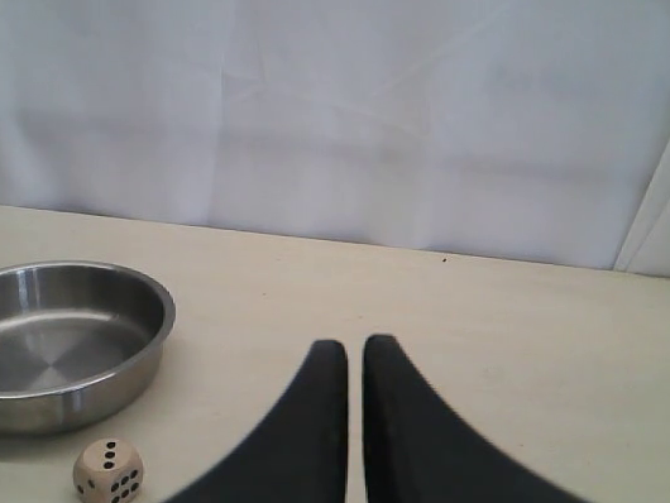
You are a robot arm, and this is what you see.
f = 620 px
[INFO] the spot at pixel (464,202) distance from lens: 692 millimeters
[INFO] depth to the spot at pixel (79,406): 394 millimeters
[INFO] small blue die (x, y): no small blue die in view
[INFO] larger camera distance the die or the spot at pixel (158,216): the spot at pixel (158,216)
